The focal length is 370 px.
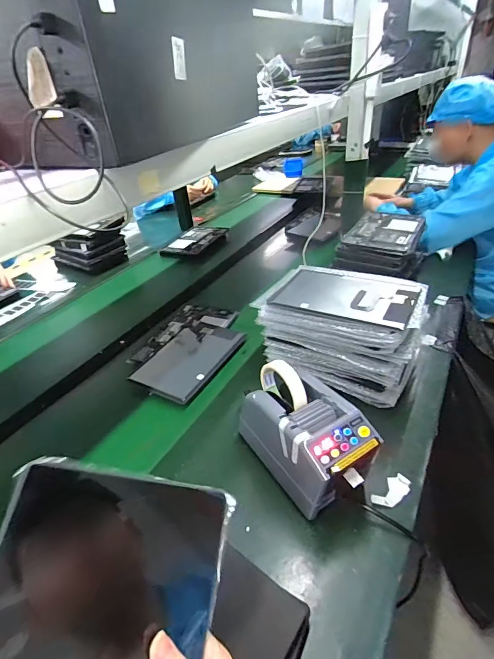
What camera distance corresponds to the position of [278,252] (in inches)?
58.76

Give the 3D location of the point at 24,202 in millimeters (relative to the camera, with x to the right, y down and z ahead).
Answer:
(-206, -117, 345)

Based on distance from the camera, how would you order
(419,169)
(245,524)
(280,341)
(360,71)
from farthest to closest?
(419,169)
(360,71)
(280,341)
(245,524)

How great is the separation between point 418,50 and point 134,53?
93.55 inches

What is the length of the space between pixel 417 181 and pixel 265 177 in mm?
839

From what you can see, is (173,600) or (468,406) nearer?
(173,600)

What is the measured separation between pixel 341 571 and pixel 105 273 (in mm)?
1183

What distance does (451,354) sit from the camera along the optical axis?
0.815 metres

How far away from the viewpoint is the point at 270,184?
6.722 feet

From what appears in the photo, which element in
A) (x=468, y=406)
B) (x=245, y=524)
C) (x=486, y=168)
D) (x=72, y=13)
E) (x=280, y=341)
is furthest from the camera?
(x=486, y=168)

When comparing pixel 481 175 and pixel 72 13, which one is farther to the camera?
pixel 481 175

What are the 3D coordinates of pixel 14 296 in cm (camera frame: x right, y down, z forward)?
(-73.8, -10.5, 118.8)

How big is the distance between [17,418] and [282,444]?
546 millimetres

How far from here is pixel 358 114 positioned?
3.423 ft

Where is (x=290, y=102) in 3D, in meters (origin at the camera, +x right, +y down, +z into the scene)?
(0.106, -0.563, 0.919)

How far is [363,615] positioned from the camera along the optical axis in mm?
443

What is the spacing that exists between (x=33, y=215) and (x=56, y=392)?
527 millimetres

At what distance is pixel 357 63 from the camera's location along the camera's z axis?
3.189 ft

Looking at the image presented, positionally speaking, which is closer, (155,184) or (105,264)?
(155,184)

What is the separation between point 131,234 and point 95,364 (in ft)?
3.856

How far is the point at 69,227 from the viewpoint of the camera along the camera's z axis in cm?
37.6

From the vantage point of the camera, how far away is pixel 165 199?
72.43 inches

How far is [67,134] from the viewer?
0.408 meters
